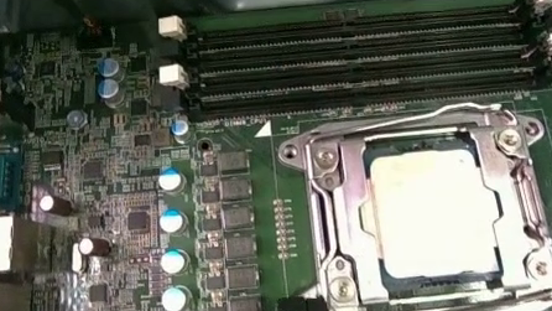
Given that the metal bracket won't move, must the cpu go left or right to reach it?
right
If the gripper fingers can only open to 2 centimetres, is the cpu too wide to fit between them?
yes
